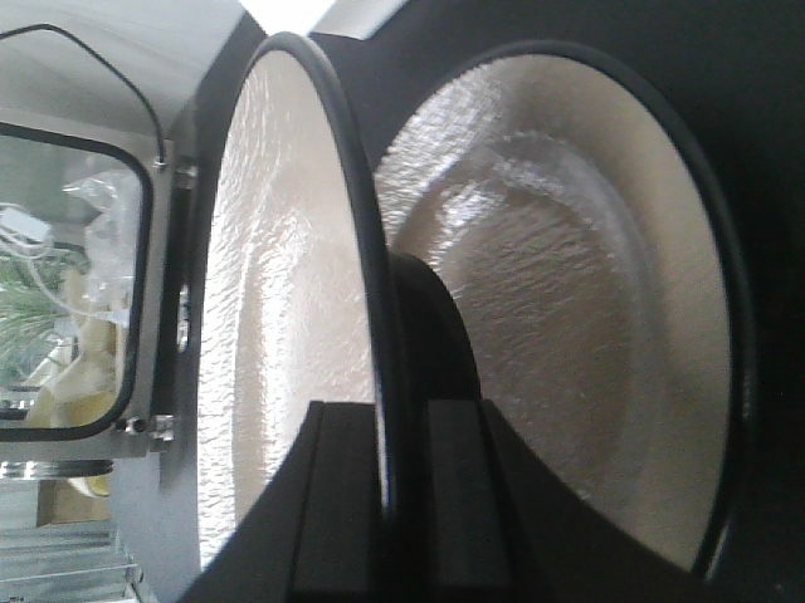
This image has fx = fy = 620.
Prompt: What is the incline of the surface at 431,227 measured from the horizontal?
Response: 16 deg

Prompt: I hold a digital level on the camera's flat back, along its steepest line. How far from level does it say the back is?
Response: 57 deg

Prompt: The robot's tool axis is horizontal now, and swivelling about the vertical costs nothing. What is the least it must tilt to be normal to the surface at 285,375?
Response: 75 deg

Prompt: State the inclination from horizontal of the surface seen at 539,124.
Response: 29 deg

